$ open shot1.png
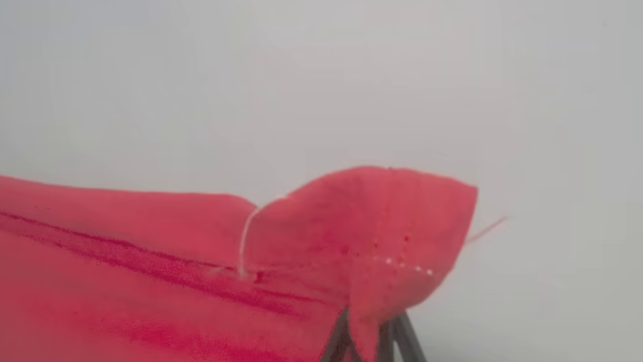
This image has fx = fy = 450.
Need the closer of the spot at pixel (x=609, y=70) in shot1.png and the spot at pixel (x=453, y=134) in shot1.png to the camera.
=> The closer one is the spot at pixel (x=609, y=70) in shot1.png.
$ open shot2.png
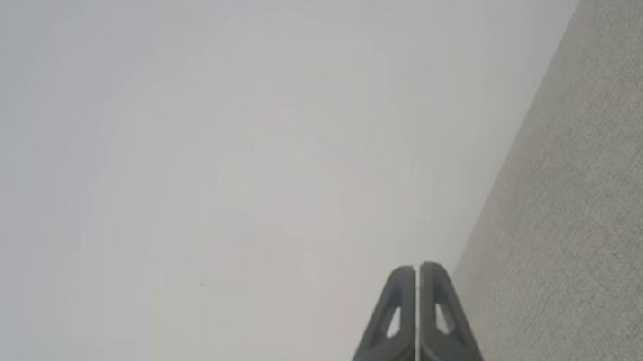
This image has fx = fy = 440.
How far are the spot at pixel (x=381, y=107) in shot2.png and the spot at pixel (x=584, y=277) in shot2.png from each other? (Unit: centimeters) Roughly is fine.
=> Around 39cm.
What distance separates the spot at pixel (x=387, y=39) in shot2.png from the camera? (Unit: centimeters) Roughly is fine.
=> Estimated at 53cm.
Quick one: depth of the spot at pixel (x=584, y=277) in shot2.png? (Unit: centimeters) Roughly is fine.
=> Looks like 21cm.
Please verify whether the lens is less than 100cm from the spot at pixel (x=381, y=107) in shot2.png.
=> Yes.
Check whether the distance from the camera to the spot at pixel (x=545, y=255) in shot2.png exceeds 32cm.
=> No.
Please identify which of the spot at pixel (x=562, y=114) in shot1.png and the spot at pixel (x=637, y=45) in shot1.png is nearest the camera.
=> The spot at pixel (x=637, y=45) in shot1.png is closer.
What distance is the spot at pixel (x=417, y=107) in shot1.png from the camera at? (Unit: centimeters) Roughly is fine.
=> Looks like 44cm.
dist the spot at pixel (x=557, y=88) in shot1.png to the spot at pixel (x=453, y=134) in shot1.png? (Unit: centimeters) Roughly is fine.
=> Estimated: 10cm.
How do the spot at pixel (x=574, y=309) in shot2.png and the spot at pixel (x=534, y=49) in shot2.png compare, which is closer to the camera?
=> The spot at pixel (x=574, y=309) in shot2.png, by the look of it.
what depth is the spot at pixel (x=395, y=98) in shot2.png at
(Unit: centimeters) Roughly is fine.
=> I'd estimate 56cm.
